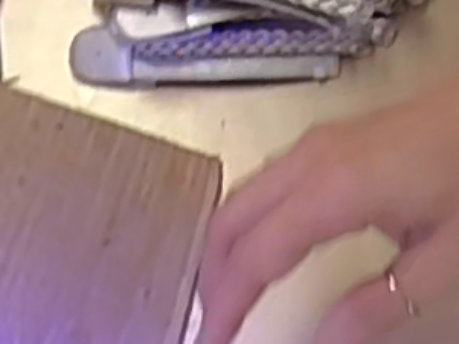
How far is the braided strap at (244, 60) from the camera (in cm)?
47.8
